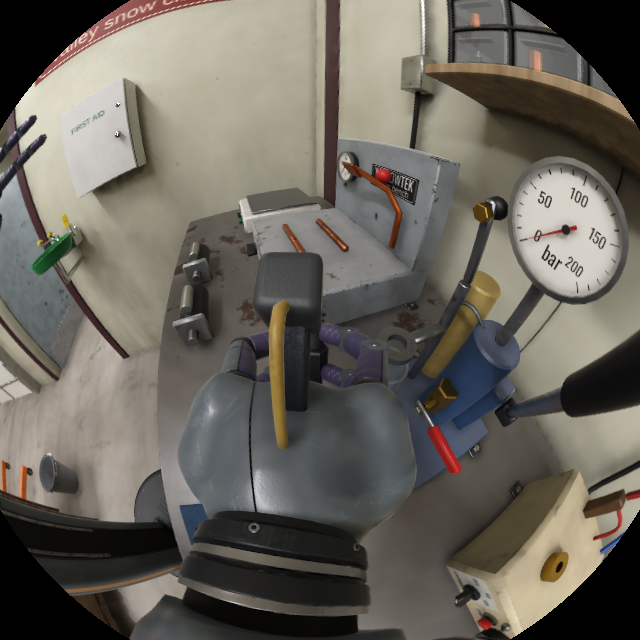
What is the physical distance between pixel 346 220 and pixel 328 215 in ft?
0.21

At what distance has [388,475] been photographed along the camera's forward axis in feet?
0.22

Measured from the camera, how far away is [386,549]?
186mm

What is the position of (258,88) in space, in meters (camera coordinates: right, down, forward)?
(-0.286, -1.077, 0.612)

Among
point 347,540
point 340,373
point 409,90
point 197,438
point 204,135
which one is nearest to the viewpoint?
point 347,540

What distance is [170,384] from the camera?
1.187 ft

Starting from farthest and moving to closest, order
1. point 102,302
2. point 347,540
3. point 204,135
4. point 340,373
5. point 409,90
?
point 102,302 > point 204,135 > point 409,90 > point 340,373 > point 347,540

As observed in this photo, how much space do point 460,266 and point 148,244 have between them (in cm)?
141.8

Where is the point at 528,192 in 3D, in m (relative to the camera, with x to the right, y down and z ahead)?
(0.164, -0.101, 0.101)

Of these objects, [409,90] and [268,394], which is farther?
[409,90]

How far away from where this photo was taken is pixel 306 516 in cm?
4.6

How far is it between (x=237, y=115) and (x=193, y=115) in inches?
8.39

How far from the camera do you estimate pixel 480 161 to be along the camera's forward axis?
28.6cm

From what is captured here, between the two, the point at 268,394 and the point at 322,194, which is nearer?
the point at 268,394

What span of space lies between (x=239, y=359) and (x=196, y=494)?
8.2cm

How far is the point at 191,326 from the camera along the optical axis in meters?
0.39

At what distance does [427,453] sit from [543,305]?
0.34 meters

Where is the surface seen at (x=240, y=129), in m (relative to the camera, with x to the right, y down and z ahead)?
(-0.378, -0.907, 0.747)

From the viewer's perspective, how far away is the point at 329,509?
49mm

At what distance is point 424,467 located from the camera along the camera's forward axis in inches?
10.07

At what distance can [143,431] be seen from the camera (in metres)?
1.00

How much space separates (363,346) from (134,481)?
162.7 cm
